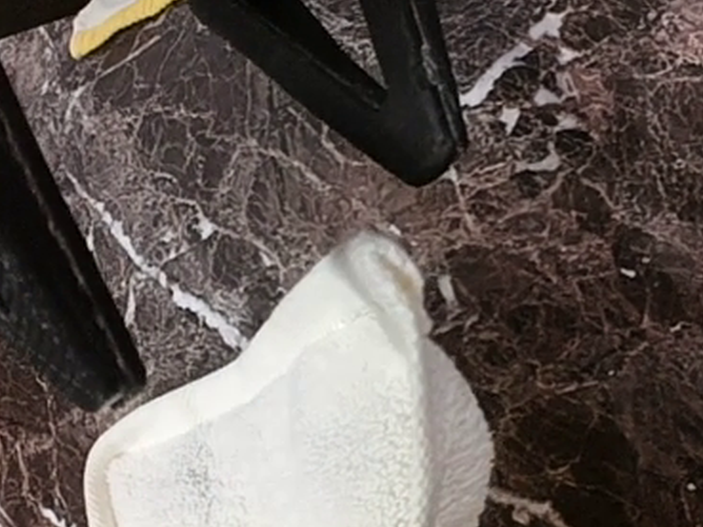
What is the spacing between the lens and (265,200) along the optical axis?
207mm

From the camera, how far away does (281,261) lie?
197 mm

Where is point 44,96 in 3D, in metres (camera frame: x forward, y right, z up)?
(0.322, -0.168, 0.090)

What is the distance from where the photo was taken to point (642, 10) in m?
0.151

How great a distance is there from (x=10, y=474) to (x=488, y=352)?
22.8 centimetres

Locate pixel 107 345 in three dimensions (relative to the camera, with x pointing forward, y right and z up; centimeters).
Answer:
(6.9, -2.7, -0.9)

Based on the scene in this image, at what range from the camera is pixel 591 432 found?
0.135 metres

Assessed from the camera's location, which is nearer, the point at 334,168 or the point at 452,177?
the point at 452,177

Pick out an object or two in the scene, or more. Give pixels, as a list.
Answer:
- white towel (279, 508)

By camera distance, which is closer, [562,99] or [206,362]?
[562,99]

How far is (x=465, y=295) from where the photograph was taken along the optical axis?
0.161m

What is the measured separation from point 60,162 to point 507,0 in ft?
0.726

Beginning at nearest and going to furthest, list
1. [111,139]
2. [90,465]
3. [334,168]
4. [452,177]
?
[452,177]
[334,168]
[90,465]
[111,139]

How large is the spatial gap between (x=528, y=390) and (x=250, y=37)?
3.95 inches

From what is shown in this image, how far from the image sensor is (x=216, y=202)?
0.220 m

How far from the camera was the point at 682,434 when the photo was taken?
0.124m

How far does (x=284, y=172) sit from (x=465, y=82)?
0.211 ft

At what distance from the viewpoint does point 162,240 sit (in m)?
0.231
